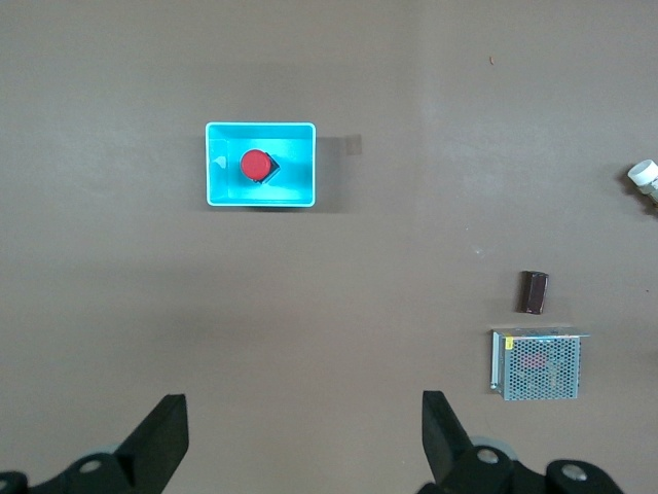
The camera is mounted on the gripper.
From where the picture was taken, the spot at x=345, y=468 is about 64.7 cm away.
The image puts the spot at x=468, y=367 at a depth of 62.2 cm.
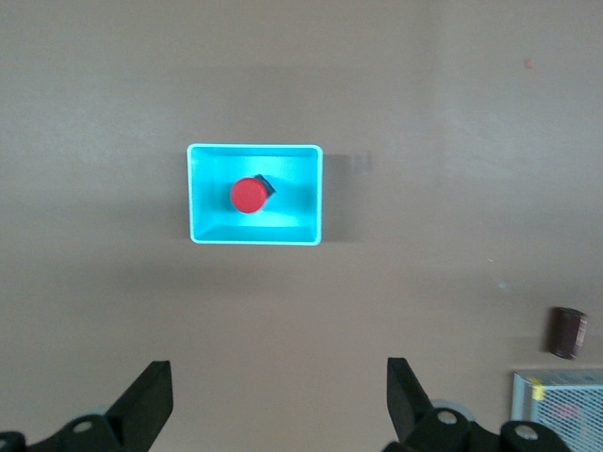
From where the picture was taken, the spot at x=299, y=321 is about 49.1 cm away.
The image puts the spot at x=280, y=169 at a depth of 45.8 cm.
